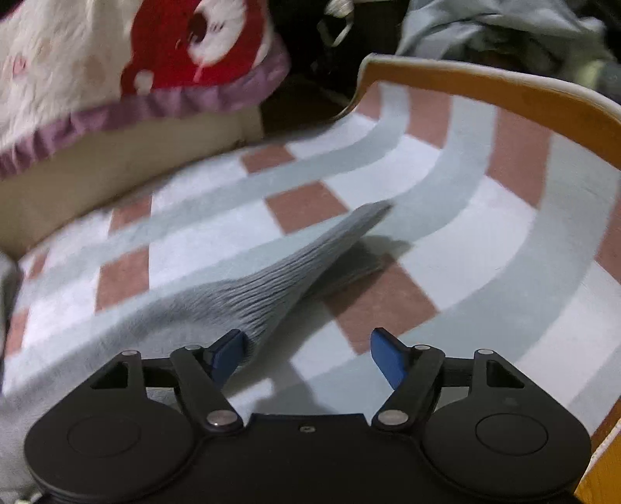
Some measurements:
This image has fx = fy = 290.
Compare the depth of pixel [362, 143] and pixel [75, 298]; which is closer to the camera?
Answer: pixel [75, 298]
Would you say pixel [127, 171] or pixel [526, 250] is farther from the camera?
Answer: pixel [127, 171]
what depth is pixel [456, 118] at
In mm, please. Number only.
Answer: 240
